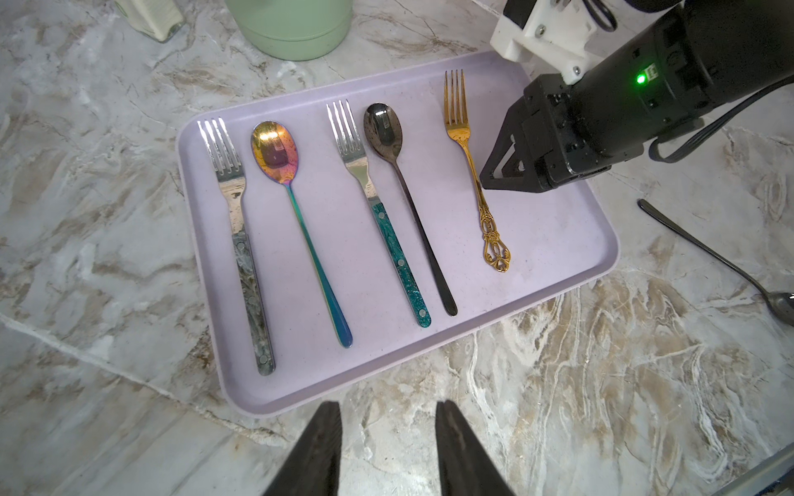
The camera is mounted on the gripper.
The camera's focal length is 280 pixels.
### Which direction, left or right, in the image should the grey handle near (260, 336) be carried to place it onto the teal handle near (401, 264)?
right

### In which direction, right or left, would the grey handle near (260, 336) travel across the frame if it were brought toward the middle?
right

### If you stood in front of the camera looking at it, would the lilac tray near (558, 234) be on your left?
yes

